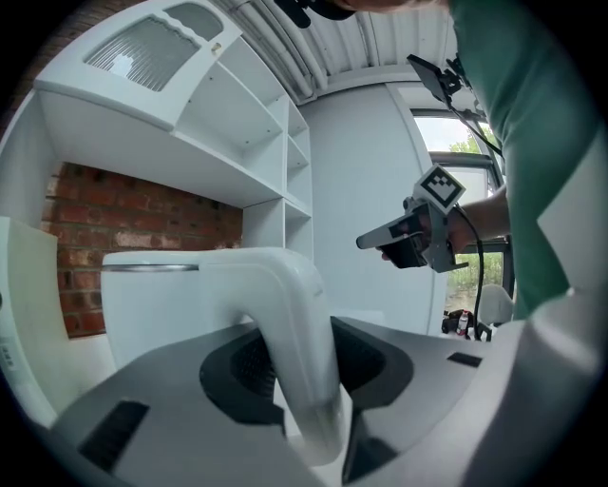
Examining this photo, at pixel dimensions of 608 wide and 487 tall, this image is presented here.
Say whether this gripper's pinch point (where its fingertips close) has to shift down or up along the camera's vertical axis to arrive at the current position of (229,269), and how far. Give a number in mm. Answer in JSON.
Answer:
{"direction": "up", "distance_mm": 37}

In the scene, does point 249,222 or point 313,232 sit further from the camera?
point 313,232

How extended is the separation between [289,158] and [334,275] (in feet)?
2.68

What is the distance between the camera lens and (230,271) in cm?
8.8

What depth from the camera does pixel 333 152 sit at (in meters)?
1.07

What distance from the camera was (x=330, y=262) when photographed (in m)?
1.02

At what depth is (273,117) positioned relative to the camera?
0.46m

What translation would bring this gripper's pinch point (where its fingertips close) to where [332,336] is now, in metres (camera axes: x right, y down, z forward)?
(0.012, 0.008, -0.024)

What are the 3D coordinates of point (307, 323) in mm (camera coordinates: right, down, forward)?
(2, 43, 72)

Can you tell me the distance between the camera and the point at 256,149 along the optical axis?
593 mm

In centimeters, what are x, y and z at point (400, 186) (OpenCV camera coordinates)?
(68.4, -41.0, 85.9)

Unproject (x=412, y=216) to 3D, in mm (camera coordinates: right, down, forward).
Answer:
(165, -43, 184)

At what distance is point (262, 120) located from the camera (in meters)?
0.47

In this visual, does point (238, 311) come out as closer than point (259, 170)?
Yes

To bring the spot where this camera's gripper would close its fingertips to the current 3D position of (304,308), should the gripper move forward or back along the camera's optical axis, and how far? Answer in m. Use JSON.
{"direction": "back", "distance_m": 0.036}

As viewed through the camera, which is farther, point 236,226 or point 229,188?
point 236,226

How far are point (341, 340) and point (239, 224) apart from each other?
29.22 inches

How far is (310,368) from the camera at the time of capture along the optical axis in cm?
6.6

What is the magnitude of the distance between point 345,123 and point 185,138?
1369 millimetres

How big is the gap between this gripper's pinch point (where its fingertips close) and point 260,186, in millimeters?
431

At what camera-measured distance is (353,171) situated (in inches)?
39.15

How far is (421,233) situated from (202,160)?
0.46 metres

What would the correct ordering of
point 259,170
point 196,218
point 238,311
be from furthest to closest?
point 259,170 → point 196,218 → point 238,311

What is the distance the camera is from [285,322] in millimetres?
72

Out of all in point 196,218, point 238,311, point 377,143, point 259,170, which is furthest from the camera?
point 377,143

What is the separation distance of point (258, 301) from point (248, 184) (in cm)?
42.4

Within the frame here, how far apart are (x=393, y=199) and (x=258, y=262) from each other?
1078 millimetres
